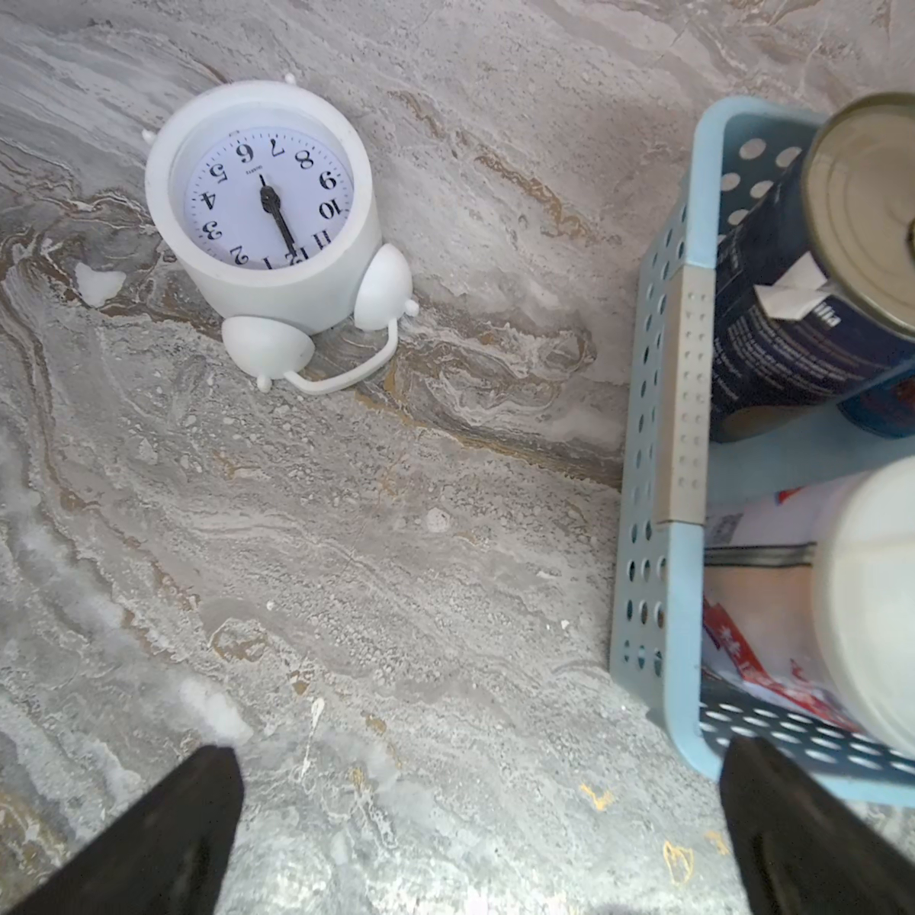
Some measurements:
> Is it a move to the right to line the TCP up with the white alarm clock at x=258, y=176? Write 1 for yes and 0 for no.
0
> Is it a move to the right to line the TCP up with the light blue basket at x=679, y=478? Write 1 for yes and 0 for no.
1
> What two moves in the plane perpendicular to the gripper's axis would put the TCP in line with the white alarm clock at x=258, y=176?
left 0.093 metres, up 0.093 metres
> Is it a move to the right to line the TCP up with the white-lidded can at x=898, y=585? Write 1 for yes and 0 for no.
1
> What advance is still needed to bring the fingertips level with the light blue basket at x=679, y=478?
0.072 metres
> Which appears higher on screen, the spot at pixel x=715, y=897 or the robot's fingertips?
the robot's fingertips
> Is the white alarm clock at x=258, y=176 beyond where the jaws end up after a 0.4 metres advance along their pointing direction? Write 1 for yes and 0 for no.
0
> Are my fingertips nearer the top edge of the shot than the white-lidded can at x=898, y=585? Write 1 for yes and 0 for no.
0
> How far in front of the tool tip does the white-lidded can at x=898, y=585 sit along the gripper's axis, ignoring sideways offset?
0.027 metres
